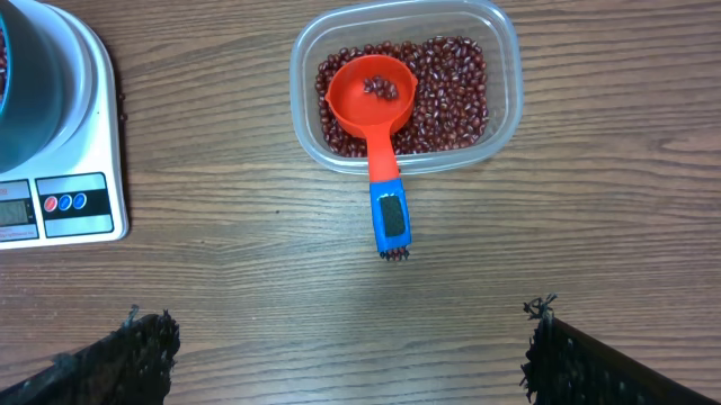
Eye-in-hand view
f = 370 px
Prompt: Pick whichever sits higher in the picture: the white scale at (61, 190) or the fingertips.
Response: The white scale at (61, 190).

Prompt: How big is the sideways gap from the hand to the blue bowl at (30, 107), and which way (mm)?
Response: Left by 239 mm.

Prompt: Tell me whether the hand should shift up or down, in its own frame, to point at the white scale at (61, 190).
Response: Down.

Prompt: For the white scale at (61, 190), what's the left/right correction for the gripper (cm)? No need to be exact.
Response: Left by 27 cm.

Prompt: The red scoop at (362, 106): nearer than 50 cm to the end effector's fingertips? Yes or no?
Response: Yes.

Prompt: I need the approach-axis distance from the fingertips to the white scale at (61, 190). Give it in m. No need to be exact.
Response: About 0.23 m.

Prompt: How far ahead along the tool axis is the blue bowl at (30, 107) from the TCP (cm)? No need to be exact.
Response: About 20 cm.

